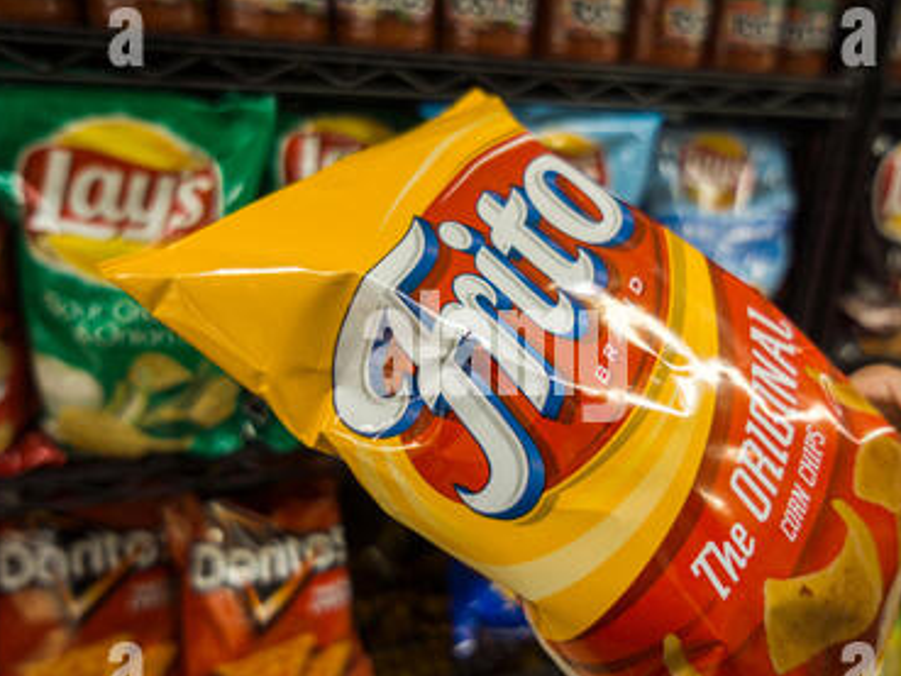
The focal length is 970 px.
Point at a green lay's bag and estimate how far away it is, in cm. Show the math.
Location: (101, 215)
Opposite edges: (101, 89), (140, 455)
Size in the image = √((140 - 101)² + (455 - 89)²) = 368 px
Actual size ≈ 25.5 cm
Depth = focal length · actual size / size in the image = 970 · 25.5 / 368 = 67.2 cm
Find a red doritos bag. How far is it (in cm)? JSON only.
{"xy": [267, 611], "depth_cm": 77.0}
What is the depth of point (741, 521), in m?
0.556
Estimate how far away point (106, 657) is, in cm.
75.7
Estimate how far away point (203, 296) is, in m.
0.540
